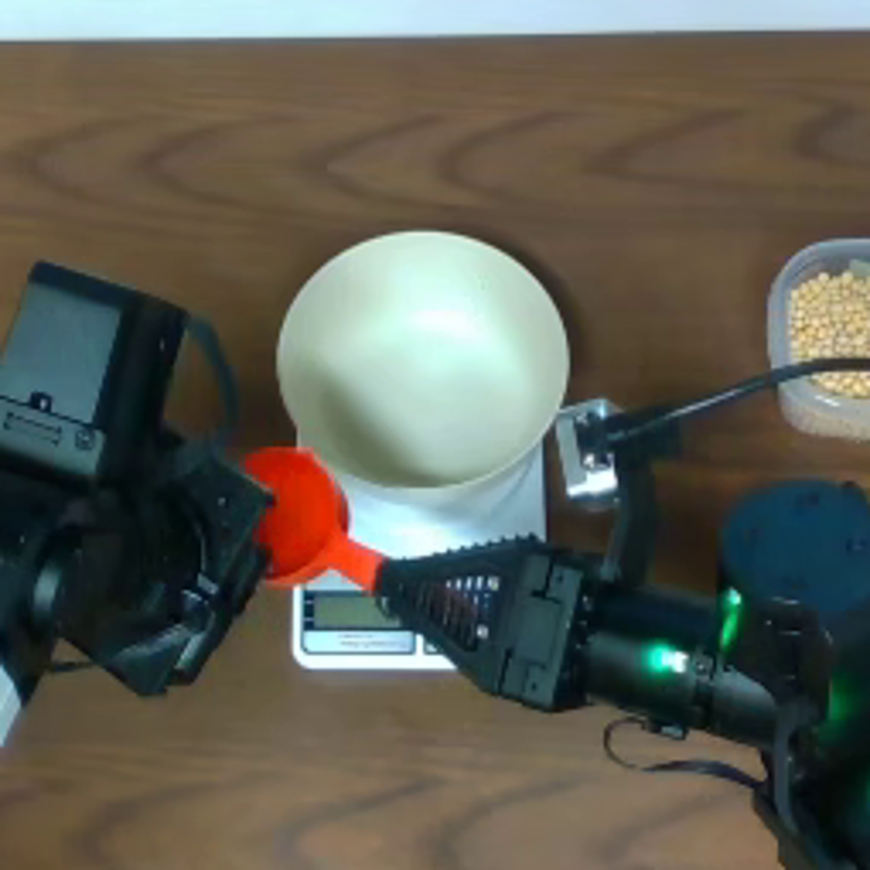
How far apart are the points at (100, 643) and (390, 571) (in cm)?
13.2
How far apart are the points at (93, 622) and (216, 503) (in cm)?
12.2
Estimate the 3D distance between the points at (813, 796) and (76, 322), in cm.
31.9
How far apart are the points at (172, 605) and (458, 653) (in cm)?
12.7
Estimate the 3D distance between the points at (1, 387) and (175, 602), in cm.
12.9
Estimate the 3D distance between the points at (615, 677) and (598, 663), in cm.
0.9
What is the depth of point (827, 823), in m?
0.575
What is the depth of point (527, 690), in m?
0.626
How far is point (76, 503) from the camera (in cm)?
48.9
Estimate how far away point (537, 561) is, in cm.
64.1
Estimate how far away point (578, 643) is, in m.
0.634
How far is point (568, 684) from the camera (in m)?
0.636
